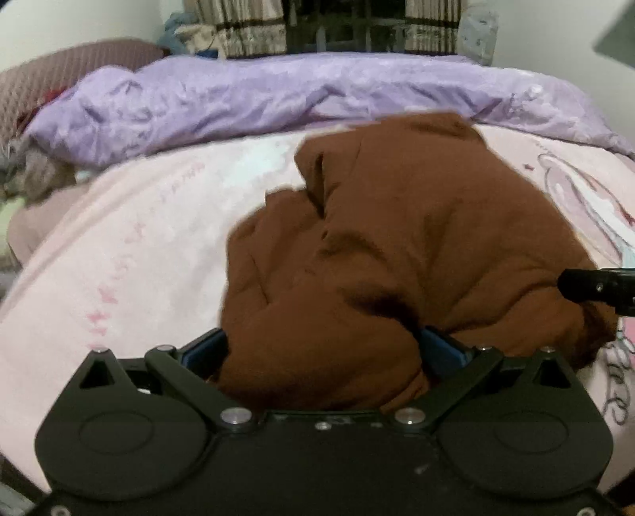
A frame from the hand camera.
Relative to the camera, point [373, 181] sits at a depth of 17.8 cm.
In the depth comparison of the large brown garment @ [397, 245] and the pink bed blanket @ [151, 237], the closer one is the large brown garment.
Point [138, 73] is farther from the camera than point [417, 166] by 77.8 cm.
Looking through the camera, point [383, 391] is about 11.3 cm away.
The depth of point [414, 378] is 12.1 cm.
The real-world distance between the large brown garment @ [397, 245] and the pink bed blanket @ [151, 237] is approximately 29.8 cm.
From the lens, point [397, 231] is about 14.8 cm away.
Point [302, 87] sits 56.3 cm from the camera.
